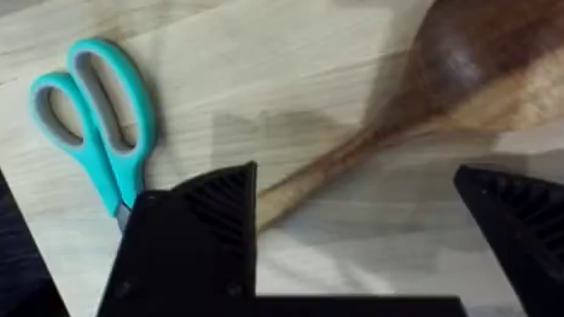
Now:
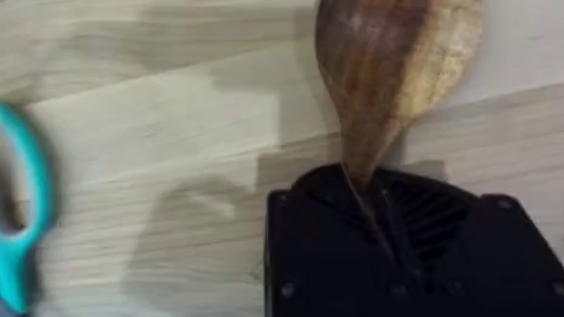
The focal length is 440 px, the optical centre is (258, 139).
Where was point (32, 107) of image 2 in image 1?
[128, 41]
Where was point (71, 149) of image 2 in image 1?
[164, 78]
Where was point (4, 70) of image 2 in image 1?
[102, 11]
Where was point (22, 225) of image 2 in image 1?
[132, 145]
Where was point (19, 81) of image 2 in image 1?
[115, 19]
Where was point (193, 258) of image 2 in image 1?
[275, 174]
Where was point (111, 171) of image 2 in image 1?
[198, 96]
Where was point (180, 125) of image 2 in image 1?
[255, 51]
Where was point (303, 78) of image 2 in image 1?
out of view
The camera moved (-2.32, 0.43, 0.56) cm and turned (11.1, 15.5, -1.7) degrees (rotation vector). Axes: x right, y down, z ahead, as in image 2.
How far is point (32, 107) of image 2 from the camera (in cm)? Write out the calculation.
Match in image 1: (128, 41)
Lens distortion: small
With the camera's turn undone = (128, 41) rotated by (-11.1, -15.5, 1.7) degrees = (-9, 116)
Disparity in x = -9 - 32 = -41 px
Pixels from centre = -9 - 258 = -267 px
Depth = (focal length * move right - pixels from centre * move ahead) / disparity = (440 * (-2.32) - (-267) * 0.56) / (-41) = (-1020.8 - (-149.52)) / (-41) = -871.28 / (-41) = 21.3 cm
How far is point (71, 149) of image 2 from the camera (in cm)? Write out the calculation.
Match in image 1: (164, 78)
Lens distortion: small
With the camera's turn undone = (164, 78) rotated by (-11.1, -15.5, 1.7) degrees = (30, 157)
Disparity in x = 30 - 71 = -41 px
Pixels from centre = 30 - 258 = -228 px
Depth = (focal length * move right - pixels from centre * move ahead) / disparity = (440 * (-2.32) - (-228) * 0.56) / (-41) = (-1020.8 - (-127.68)) / (-41) = -893.12 / (-41) = 21.8 cm
